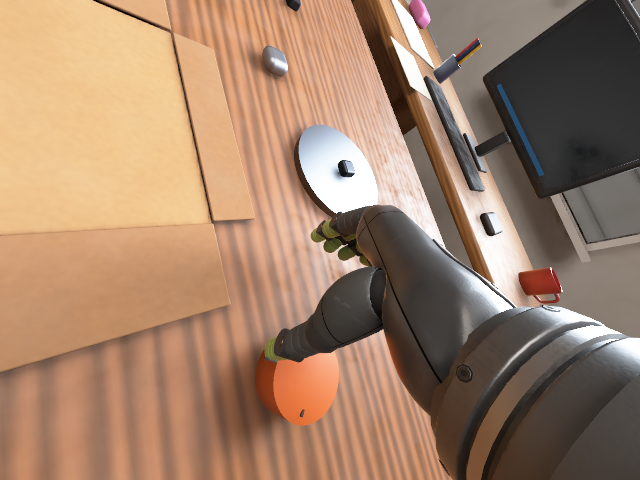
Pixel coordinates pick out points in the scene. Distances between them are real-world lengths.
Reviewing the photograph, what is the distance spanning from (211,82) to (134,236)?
19.3cm

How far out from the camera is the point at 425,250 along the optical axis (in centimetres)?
9.4

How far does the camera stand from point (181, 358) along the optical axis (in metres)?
0.169

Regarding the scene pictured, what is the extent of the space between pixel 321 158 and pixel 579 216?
2.142 meters

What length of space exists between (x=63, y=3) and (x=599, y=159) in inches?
53.81

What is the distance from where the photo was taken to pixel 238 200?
0.228 m

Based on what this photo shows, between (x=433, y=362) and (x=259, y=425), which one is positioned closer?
(x=433, y=362)

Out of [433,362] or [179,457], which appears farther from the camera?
[179,457]

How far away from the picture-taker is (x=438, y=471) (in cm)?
29.5

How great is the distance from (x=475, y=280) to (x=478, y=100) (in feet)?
8.802

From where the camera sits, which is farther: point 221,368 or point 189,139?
point 189,139

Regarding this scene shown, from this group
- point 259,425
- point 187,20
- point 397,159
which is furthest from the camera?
point 397,159

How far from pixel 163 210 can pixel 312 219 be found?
0.160 metres

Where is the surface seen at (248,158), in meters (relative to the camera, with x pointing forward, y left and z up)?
(0.261, 0.082, 0.094)

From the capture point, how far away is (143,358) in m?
0.157

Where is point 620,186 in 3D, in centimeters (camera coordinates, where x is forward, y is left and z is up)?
(140.2, -186.1, 33.1)

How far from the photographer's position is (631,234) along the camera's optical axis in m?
1.491

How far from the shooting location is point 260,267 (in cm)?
22.9

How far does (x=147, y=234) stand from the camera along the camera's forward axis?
173 mm

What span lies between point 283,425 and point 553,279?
3.571 feet

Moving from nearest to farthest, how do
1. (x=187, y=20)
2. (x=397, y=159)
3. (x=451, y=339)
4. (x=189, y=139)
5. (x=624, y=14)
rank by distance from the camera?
(x=451, y=339), (x=189, y=139), (x=187, y=20), (x=397, y=159), (x=624, y=14)

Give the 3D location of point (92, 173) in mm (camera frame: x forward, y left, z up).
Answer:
(166, 167, 49)

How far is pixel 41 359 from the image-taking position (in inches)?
4.95
